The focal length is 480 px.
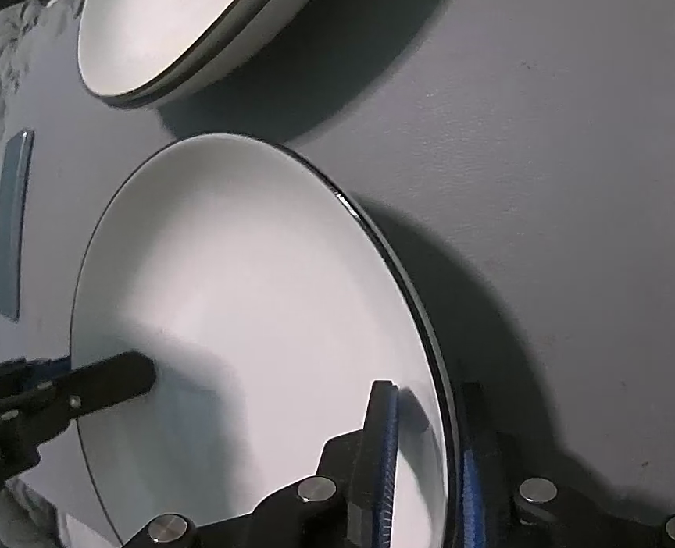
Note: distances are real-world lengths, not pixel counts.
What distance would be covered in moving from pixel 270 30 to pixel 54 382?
13.6 centimetres

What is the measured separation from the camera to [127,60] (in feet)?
0.603

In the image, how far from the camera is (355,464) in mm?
89

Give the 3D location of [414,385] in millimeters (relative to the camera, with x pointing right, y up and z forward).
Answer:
(18, -26, 110)

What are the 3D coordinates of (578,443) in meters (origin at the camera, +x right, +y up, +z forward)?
(0.055, -0.040, 0.096)

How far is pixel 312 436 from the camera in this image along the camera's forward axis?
0.135m

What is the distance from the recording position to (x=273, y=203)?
5.33 inches

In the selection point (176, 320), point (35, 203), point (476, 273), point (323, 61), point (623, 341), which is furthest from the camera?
point (35, 203)

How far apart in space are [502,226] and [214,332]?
0.332 ft

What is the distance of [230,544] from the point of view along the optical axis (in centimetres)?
7.3

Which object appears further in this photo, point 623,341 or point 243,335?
point 243,335

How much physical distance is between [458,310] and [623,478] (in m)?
0.059

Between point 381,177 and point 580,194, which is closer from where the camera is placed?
point 580,194

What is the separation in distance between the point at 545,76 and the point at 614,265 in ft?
0.162

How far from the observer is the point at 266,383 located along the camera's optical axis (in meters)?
0.148

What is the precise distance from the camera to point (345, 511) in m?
0.078

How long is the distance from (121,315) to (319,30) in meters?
0.124

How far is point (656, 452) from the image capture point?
8.5 cm

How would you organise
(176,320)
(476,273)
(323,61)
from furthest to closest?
(176,320)
(323,61)
(476,273)

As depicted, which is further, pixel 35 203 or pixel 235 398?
pixel 35 203

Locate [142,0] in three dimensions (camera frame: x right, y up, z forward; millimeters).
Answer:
(-99, 128, 190)

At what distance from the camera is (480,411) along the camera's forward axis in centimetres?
9.8

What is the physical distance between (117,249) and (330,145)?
0.286 feet
